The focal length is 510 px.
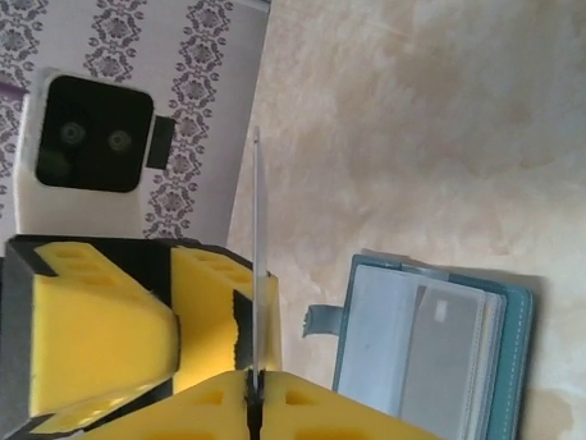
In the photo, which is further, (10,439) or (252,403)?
(10,439)

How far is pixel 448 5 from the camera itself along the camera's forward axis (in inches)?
13.17

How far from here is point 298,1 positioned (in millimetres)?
610

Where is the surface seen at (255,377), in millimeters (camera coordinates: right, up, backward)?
(-6, -26, -85)

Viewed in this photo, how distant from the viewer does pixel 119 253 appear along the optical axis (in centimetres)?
18.8

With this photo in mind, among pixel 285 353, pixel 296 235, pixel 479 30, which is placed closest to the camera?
pixel 479 30

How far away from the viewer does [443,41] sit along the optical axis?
1.090 feet

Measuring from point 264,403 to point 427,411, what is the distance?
21.5 cm

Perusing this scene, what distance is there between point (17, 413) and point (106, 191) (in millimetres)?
90

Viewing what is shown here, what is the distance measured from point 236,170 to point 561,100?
0.60m

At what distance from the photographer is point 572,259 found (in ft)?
0.73

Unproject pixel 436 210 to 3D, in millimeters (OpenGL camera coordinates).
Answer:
(86, 6, -310)

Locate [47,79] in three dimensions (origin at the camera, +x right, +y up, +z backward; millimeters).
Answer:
(-86, 49, -170)

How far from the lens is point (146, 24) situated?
0.74m

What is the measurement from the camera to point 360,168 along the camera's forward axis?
0.40 metres

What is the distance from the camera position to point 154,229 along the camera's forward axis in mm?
758

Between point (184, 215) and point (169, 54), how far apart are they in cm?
25.1

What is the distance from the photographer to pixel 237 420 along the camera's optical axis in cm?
7.1

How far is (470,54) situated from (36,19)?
0.63 metres

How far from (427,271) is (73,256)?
21.0 centimetres

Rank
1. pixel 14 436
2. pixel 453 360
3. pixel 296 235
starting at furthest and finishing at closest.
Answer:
pixel 296 235 > pixel 453 360 > pixel 14 436

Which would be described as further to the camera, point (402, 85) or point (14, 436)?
point (402, 85)

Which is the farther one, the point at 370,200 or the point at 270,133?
the point at 270,133
